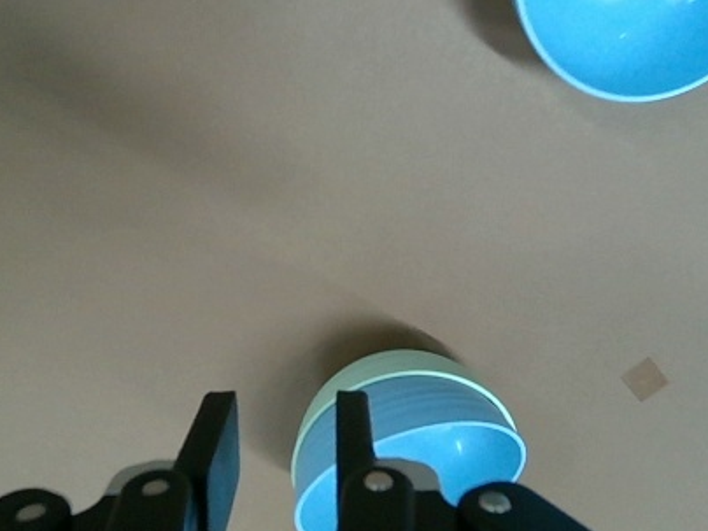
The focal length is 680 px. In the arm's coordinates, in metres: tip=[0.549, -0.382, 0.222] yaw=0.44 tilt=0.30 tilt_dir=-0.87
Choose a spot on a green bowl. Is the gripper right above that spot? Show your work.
Green bowl: at (370, 374)
Where the gripper would land: (275, 134)
Offset right in the picture ≈ 0.046 m
Offset up in the picture ≈ -0.129 m
Picture right, in the arm's axes = (cos(yaw), sin(yaw)) = (cos(0.44), sin(0.44)) = (0.905, 0.426)
Picture up, in the arm's axes = (-sin(yaw), cos(yaw)) = (-0.426, 0.905)
Move = offset right × picture right + offset up × picture up = 0.046 × (0.905, 0.426) + (-0.129) × (-0.426, 0.905) = (0.097, -0.097) m
Goal = tip + move = (0.549, -0.382) + (0.097, -0.097) = (0.646, -0.479) m
Distance to move = √(0.097² + (-0.097)²) = 0.137 m
Lined up (within 0.02 m)? 0.137 ≥ 0.02, so no
